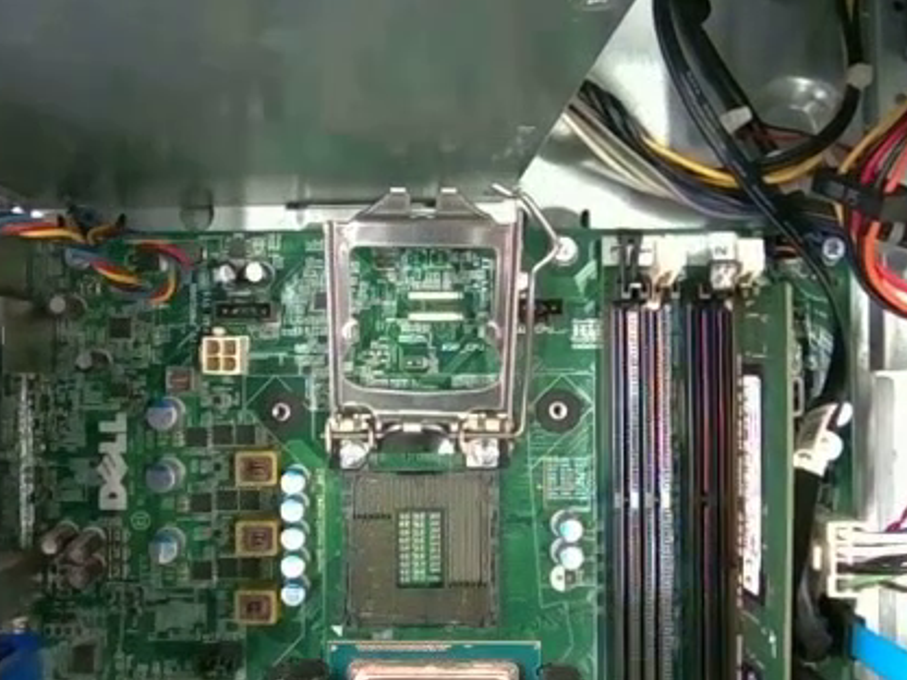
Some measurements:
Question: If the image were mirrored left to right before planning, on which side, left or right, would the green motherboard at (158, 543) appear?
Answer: right

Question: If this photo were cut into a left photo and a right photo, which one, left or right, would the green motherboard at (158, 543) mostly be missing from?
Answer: right

